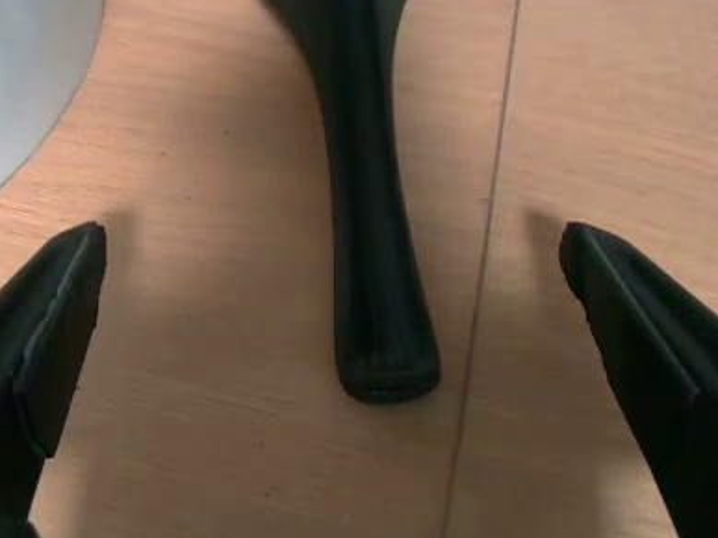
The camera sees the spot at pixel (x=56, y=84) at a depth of 16.0cm.
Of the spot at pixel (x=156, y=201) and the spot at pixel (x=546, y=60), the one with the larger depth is the spot at pixel (x=546, y=60).
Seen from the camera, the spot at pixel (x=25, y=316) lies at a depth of 9.0cm.
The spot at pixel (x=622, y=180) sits 15.6cm from the camera.
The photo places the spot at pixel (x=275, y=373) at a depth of 13.6cm.
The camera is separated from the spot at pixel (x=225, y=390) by 13.5cm.
